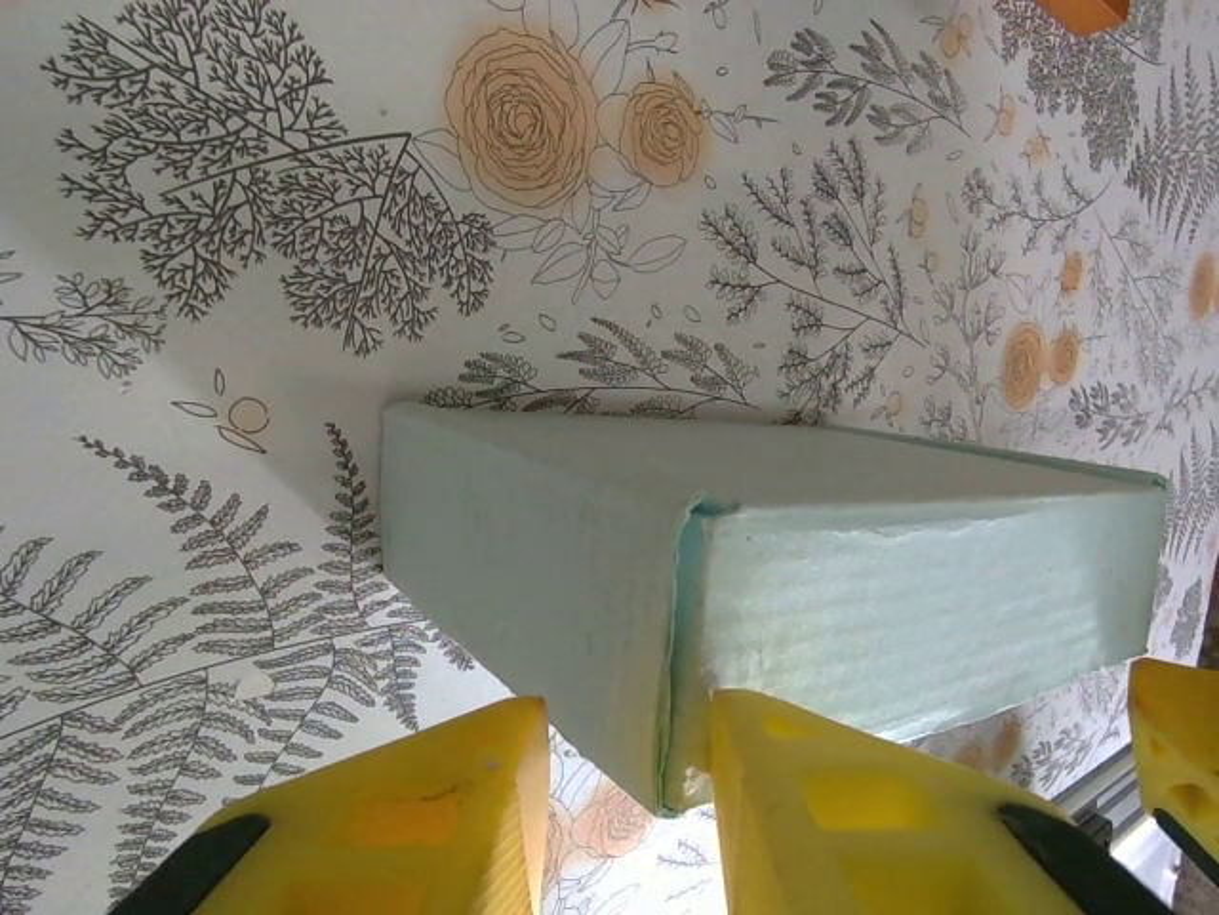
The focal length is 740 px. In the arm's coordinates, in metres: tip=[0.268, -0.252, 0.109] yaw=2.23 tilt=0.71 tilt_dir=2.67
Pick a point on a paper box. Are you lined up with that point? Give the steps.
Paper box: pixel (633, 567)
Spot straight below the gripper: (610, 717)
Gap right in the picture ≈ 0.004 m
Gap up in the picture ≈ 0.020 m
Picture right, in the arm's axes = (cos(yaw), sin(yaw)) = (cos(2.23), sin(2.23)) = (-0.612, 0.790)
Picture up, in the arm's axes = (-sin(yaw), cos(yaw)) = (-0.790, -0.612)
Move = gap right * picture right + gap up * picture up = 0.004 * (-0.612, 0.790) + 0.020 * (-0.790, -0.612) = (-0.018, -0.009) m
New position = tip + move = (0.268, -0.252) + (-0.018, -0.009) = (0.250, -0.261) m
Distance to move = sqrt((-0.018)^2 + (-0.009)^2) = 0.02012 m
Lined up (within 0.02 m)? 0.02012 >= 0.02, so no
